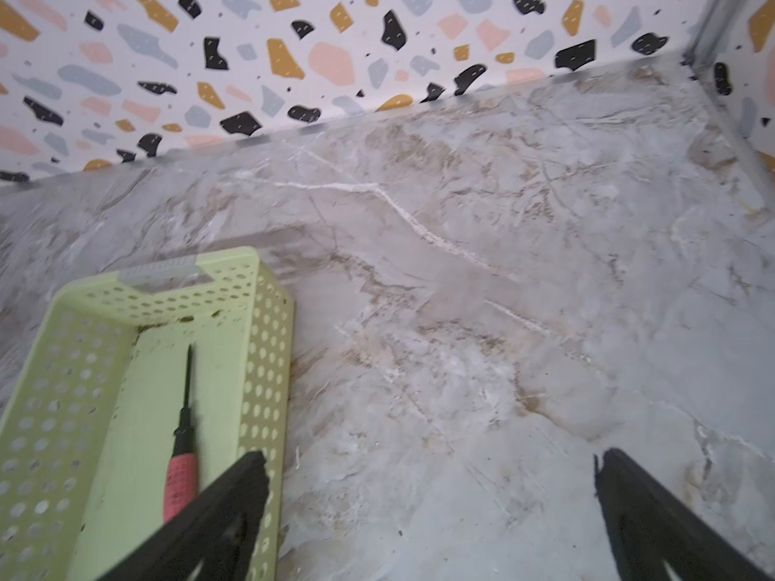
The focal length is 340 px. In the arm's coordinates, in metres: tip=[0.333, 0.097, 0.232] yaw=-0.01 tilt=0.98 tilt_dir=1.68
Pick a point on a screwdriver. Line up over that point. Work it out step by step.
Screwdriver: pixel (183, 465)
Going straight down, the gripper lands at: (475, 470)
Error right in the picture ≈ -0.255 m
Error up in the picture ≈ 0.005 m
Picture right, in the arm's axes = (cos(yaw), sin(yaw)) = (cos(-0.01), sin(-0.01)) = (1.000, -0.010)
Picture up, in the arm's axes = (-sin(yaw), cos(yaw)) = (0.010, 1.000)
Move = error right * picture right + error up * picture up = -0.255 * (1.000, -0.010) + 0.005 * (0.010, 1.000) = (-0.255, 0.008) m
New position = tip + move = (0.333, 0.097) + (-0.255, 0.008) = (0.078, 0.105) m
Length of the move = sqrt((-0.255)^2 + 0.008^2) = 0.255 m
Already lined up (within 0.02 m)? 0.255 >= 0.02, so no
